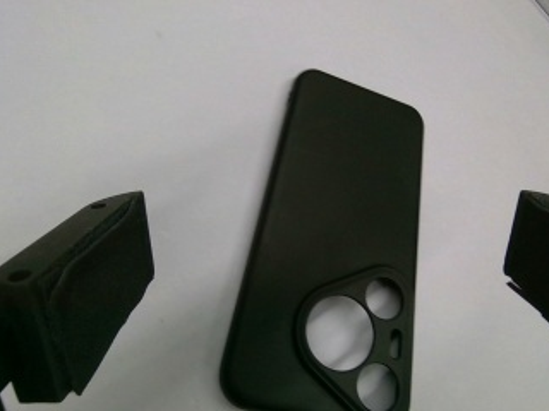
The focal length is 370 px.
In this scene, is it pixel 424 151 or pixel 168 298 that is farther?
pixel 424 151

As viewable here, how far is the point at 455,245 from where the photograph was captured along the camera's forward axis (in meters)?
0.192

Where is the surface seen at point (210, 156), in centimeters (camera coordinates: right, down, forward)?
(-3.0, -2.3, 17.7)

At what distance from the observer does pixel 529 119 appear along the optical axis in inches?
9.68

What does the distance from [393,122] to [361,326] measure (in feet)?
0.359

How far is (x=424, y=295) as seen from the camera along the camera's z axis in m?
0.177

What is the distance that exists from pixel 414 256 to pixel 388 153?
5.5 centimetres

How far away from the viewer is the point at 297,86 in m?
0.194

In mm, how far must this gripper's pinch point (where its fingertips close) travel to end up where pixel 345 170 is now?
75

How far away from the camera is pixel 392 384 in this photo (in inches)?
5.80

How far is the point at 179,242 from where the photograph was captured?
16.0 cm

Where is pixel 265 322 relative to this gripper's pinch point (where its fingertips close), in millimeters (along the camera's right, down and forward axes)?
(-23, 44, 35)

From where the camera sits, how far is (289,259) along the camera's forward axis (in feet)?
0.517

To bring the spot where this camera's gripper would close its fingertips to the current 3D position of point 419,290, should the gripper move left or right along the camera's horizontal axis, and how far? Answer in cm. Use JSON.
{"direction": "right", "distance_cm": 5.2}

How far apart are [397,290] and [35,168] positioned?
16.0cm

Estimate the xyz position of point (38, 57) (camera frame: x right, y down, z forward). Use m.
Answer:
(-0.105, -0.067, 0.175)

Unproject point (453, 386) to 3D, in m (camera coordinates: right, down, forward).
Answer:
(0.082, 0.083, 0.163)

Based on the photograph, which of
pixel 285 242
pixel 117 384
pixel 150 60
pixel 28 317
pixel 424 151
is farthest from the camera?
pixel 424 151

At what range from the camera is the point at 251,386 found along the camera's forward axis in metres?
0.137

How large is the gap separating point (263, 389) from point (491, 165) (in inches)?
7.34

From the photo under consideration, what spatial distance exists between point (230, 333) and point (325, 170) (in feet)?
0.278

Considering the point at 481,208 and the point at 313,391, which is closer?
the point at 313,391

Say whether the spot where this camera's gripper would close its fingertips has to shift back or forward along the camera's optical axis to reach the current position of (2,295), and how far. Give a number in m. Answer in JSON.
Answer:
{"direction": "back", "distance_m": 0.056}

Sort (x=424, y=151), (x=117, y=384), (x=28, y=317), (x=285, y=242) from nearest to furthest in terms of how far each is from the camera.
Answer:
(x=28, y=317) < (x=117, y=384) < (x=285, y=242) < (x=424, y=151)

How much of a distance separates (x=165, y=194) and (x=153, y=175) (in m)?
0.010

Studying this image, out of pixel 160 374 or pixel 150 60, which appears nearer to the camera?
pixel 160 374

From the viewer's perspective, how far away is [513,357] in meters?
0.176
